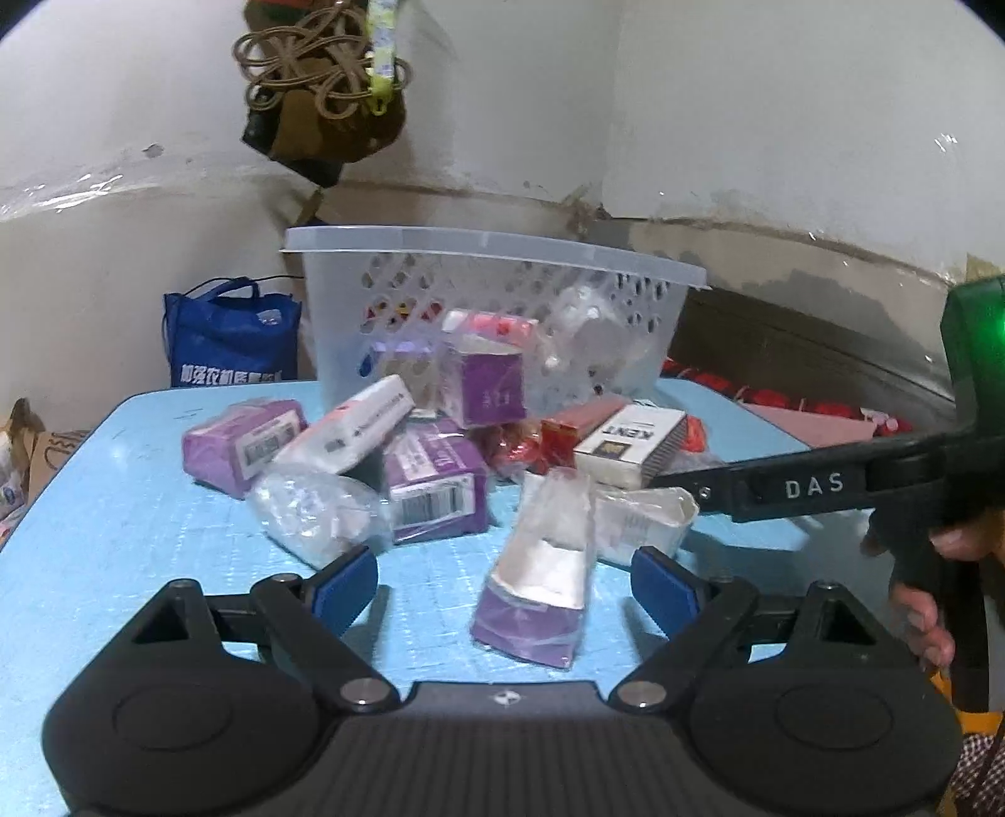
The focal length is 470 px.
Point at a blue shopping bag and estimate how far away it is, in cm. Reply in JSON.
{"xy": [221, 339], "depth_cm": 68.7}
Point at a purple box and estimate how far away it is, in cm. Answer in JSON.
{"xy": [434, 469], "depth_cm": 19.7}
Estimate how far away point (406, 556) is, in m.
0.190
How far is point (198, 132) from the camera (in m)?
0.595
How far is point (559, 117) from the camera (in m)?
1.083
